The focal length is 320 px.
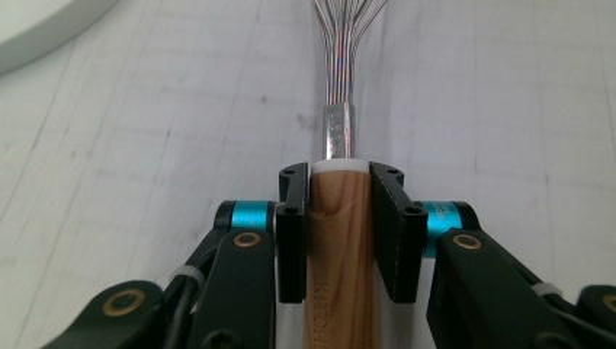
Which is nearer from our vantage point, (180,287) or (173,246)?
(180,287)

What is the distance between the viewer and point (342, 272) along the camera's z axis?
7.5cm

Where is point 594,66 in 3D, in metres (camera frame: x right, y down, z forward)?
(0.114, -0.043, 0.125)

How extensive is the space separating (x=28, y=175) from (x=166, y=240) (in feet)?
0.219

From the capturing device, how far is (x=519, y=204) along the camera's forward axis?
111 millimetres

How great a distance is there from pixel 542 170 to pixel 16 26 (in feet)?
0.721

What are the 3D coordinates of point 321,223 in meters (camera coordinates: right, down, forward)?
(0.003, 0.012, 0.080)

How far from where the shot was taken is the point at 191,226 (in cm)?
11.6

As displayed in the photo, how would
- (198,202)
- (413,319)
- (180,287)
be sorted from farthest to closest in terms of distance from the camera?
(198,202), (413,319), (180,287)

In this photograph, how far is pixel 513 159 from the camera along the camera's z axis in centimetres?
11.6

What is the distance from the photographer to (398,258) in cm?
7.2

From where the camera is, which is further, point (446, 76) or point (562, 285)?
point (446, 76)

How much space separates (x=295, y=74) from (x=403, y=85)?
0.044 m

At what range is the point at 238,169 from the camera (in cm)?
12.2

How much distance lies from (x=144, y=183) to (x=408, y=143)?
0.103m

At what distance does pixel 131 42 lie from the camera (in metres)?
0.143

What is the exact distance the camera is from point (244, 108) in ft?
0.424
